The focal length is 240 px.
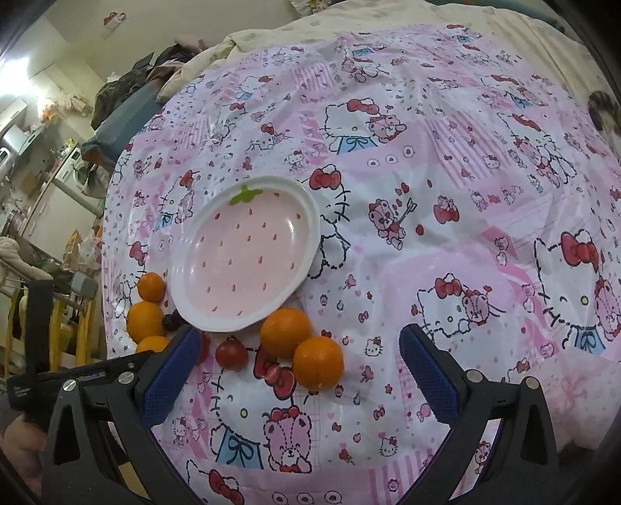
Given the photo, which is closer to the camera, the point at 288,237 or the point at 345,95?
the point at 288,237

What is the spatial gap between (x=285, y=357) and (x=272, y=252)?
119mm

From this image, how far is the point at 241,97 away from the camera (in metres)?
0.452

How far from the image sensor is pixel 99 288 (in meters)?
1.354

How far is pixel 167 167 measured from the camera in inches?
17.37

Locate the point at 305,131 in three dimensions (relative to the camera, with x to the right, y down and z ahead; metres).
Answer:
(0.007, -0.195, 0.333)

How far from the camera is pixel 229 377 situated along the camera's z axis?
0.213 m

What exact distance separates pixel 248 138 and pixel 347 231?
260 mm

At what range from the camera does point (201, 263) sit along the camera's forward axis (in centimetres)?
29.6

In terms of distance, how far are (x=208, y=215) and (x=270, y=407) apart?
253 mm

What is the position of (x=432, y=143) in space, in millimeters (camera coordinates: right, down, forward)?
(152, -133, 223)

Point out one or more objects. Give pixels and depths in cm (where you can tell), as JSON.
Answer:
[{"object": "cat", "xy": [603, 112]}, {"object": "pink strawberry-pattern plate", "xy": [243, 256], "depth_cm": 27.9}]

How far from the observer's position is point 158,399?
62mm

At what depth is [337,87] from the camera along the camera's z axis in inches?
13.81

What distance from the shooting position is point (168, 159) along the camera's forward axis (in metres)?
0.447

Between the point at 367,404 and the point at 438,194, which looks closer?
the point at 367,404

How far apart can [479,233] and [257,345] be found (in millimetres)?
239

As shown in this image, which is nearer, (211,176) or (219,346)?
(219,346)
